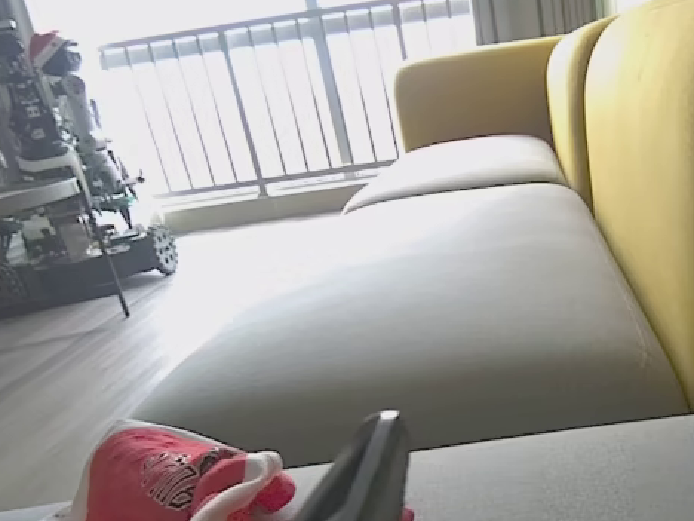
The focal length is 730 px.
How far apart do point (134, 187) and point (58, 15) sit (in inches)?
57.20

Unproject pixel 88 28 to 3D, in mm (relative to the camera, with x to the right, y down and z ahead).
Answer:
(-1268, -1157, 4381)

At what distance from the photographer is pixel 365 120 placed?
13.750 ft

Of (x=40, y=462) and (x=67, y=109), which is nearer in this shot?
(x=40, y=462)

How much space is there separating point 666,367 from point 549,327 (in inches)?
4.94

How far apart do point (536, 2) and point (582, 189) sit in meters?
2.244

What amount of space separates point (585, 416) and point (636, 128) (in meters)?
0.388

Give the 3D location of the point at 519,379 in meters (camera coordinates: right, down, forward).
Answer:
(0.155, 0.107, 0.653)

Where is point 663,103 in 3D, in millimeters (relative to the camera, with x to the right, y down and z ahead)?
(305, -158, 692)

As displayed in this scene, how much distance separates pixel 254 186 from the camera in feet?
14.350

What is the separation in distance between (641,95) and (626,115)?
0.394 ft

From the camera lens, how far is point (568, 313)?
2.455 ft

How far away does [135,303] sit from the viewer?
290.5cm

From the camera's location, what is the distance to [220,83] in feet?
14.115

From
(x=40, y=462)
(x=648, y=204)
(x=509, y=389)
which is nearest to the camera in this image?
(x=509, y=389)

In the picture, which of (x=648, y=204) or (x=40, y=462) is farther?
(x=40, y=462)

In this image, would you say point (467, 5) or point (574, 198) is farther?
point (467, 5)

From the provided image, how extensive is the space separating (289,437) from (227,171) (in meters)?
3.809

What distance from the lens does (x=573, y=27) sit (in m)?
3.637

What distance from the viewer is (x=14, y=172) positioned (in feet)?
10.206

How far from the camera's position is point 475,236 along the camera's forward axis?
1.136 m

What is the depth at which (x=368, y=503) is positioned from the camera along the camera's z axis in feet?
0.290

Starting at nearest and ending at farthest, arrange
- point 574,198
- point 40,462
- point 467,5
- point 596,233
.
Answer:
point 596,233 → point 574,198 → point 40,462 → point 467,5
